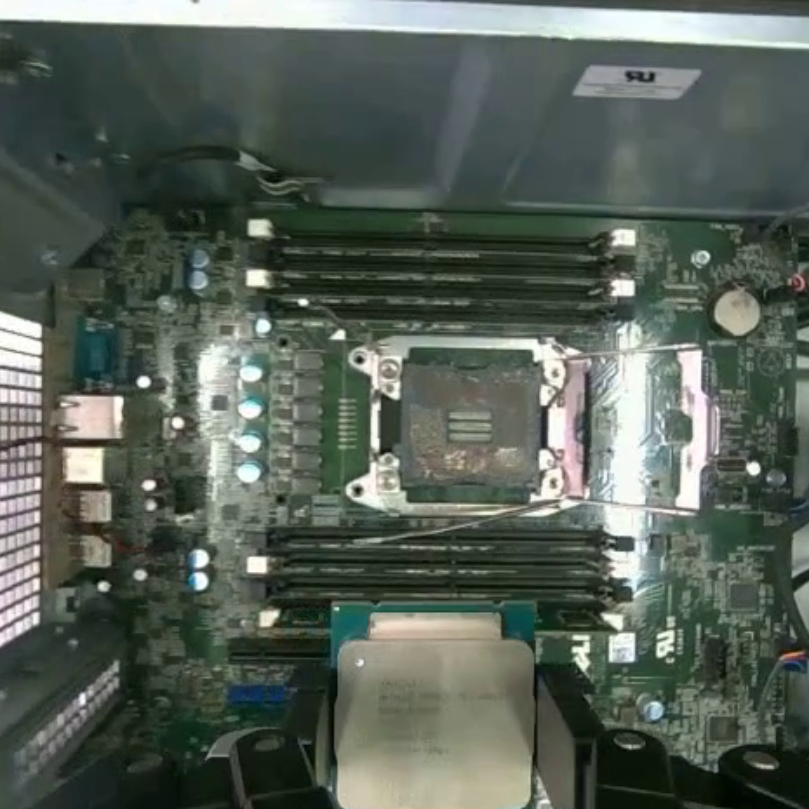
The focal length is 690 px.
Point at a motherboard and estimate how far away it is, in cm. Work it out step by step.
Pixel: (327, 407)
Edge pixels: (63, 479), (790, 489)
Size in pixels = √((790 - 63)² + (489 - 479)²) = 727 px
True size ≈ 30.6 cm
Distance = focal length · true size / size in pixels = 690 · 30.6 / 727 = 29.0 cm
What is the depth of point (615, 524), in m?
0.300
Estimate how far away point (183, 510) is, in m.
0.292
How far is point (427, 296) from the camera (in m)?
0.296
